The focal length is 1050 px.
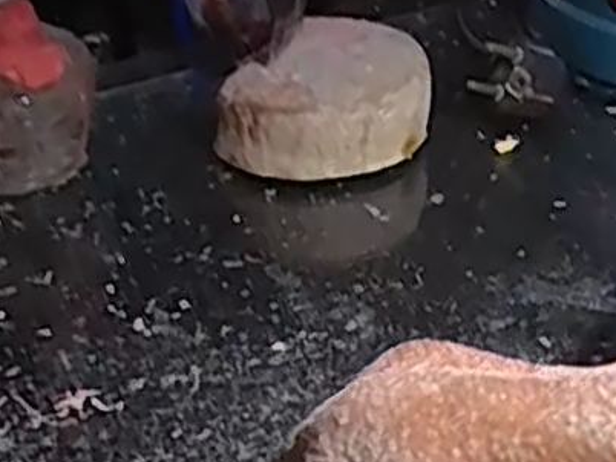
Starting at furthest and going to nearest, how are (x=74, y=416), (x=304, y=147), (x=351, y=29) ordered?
1. (x=351, y=29)
2. (x=304, y=147)
3. (x=74, y=416)

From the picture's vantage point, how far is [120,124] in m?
0.486

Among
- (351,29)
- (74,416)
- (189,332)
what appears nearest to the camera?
(74,416)

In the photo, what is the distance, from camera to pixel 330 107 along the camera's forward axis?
41.3cm

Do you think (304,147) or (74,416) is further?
(304,147)

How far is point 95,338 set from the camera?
1.191 ft

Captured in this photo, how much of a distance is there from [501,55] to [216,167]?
0.133 metres

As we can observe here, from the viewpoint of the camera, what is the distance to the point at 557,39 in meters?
0.505

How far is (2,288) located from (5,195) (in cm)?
6.6

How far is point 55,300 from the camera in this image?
38.3cm

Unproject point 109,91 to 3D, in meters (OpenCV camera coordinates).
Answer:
(-0.093, -0.066, 0.505)

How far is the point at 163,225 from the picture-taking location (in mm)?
420

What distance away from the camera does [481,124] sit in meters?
0.456

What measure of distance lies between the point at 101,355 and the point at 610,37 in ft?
0.901

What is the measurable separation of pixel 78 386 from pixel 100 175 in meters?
0.138

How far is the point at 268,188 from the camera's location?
42.8cm

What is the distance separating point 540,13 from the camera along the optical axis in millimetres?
523

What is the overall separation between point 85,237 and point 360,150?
0.113m

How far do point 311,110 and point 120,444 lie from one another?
15.4cm

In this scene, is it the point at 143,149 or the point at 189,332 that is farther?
the point at 143,149

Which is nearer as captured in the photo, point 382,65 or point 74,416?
point 74,416

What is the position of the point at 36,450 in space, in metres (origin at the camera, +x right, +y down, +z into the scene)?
(-0.081, 0.066, 0.322)

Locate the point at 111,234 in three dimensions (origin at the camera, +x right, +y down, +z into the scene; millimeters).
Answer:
(-76, 2, 416)
